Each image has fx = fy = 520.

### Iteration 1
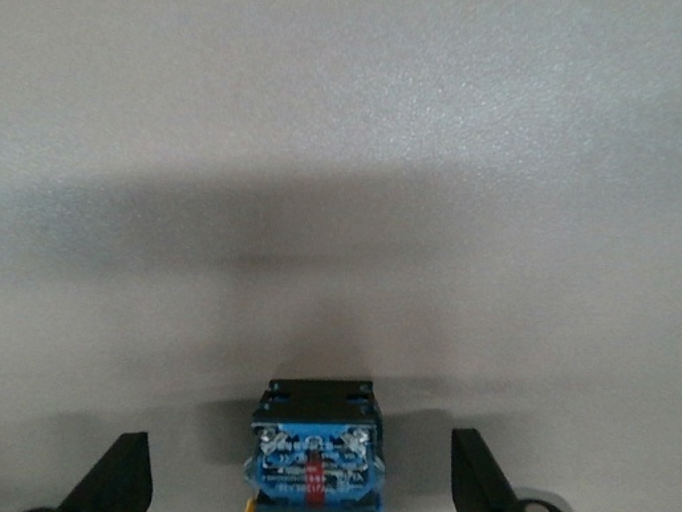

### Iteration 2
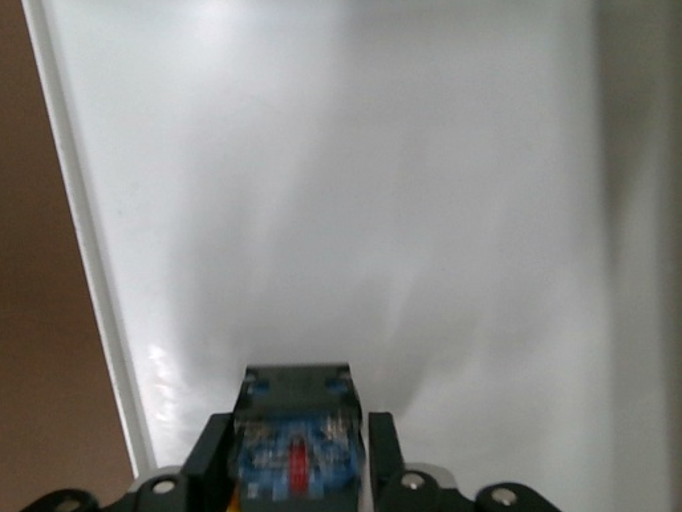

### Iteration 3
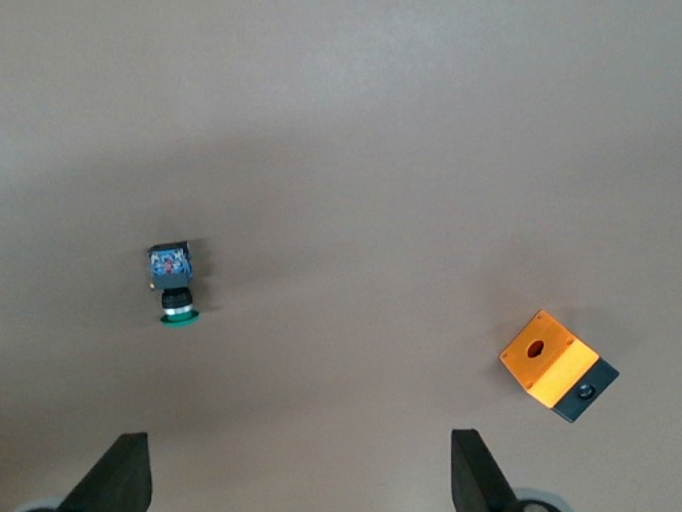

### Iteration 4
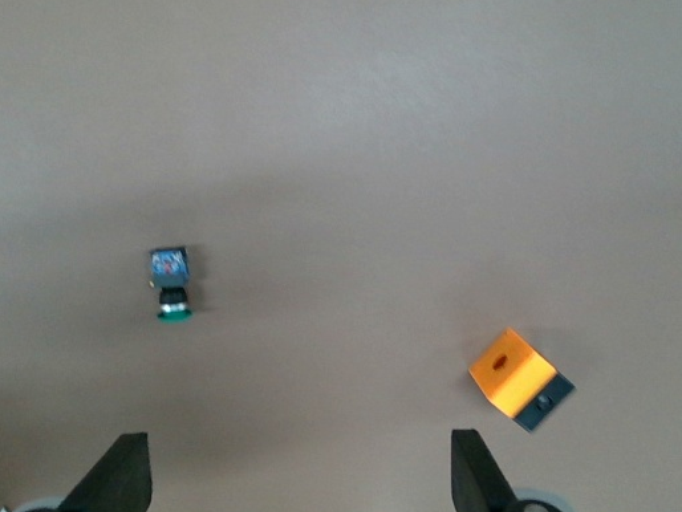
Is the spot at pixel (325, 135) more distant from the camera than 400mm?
yes
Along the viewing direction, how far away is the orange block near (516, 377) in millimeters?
Roughly 538mm.
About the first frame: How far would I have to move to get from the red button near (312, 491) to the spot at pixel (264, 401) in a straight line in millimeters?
Around 26mm.
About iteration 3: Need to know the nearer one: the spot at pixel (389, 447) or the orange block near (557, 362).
The orange block near (557, 362), by the look of it.
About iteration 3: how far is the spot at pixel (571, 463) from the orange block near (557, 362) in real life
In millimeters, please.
It's about 213mm.
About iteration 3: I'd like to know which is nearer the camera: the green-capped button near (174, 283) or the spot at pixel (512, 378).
The green-capped button near (174, 283), it seems.
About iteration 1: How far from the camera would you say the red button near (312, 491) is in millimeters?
I'd say 129mm.
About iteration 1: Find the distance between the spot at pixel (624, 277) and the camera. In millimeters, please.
Its depth is about 146mm.
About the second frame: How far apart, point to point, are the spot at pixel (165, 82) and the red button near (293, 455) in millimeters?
The distance is about 123mm.
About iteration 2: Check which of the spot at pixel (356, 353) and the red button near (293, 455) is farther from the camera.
The farther one is the spot at pixel (356, 353).
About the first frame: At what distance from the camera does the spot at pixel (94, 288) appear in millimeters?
I'd say 152mm.
